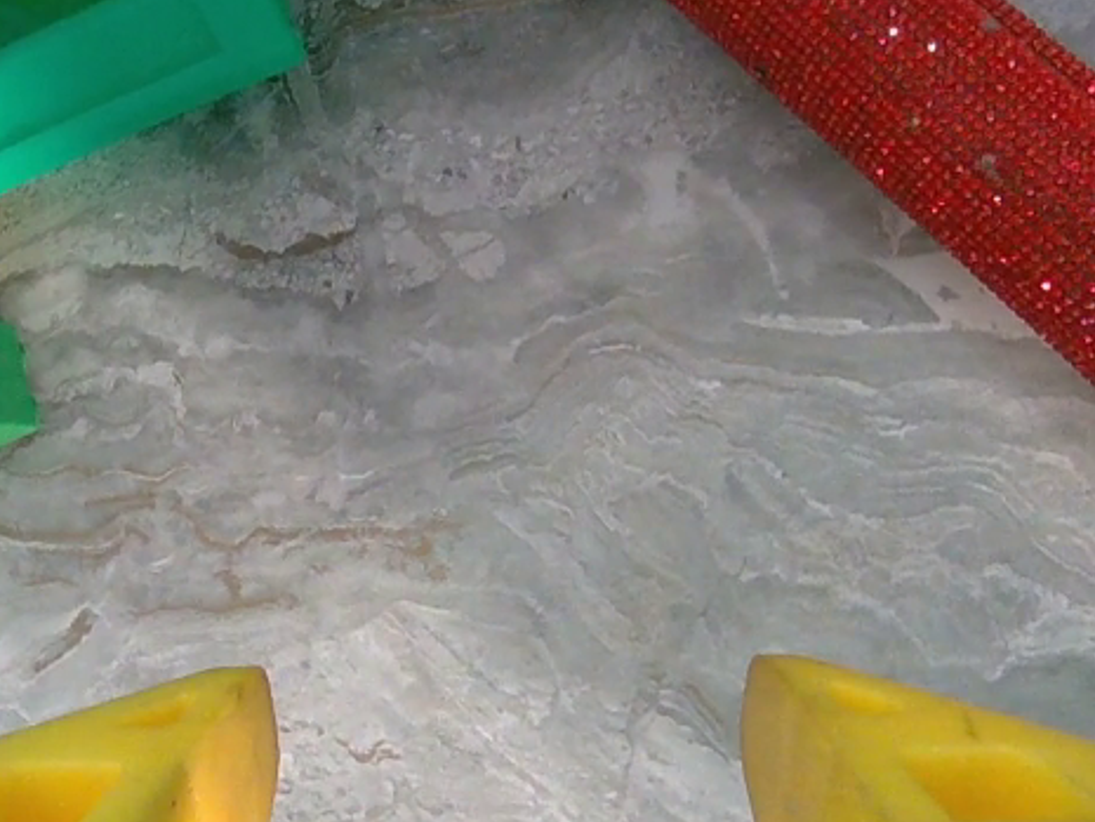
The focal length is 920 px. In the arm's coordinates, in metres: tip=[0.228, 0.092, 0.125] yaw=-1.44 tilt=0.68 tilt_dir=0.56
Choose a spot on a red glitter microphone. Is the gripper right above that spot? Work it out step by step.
Red glitter microphone: pixel (969, 123)
Where the gripper would land: (673, 601)
Gap right in the picture ≈ 0.059 m
Gap up in the picture ≈ 0.083 m
Picture right, in the arm's axes = (cos(yaw), sin(yaw)) = (cos(-1.44), sin(-1.44)) = (0.130, -0.991)
Picture up, in the arm's axes = (-sin(yaw), cos(yaw)) = (0.991, 0.130)
Move = gap right × picture right + gap up × picture up = 0.059 × (0.130, -0.991) + 0.083 × (0.991, 0.130) = (0.090, -0.048) m
Target = tip + move = (0.228, 0.092) + (0.090, -0.048) = (0.318, 0.044) m
Length of the move = √(0.090² + (-0.048)²) = 0.102 m
Lined up (within 0.02 m)? 0.102 ≥ 0.02, so no
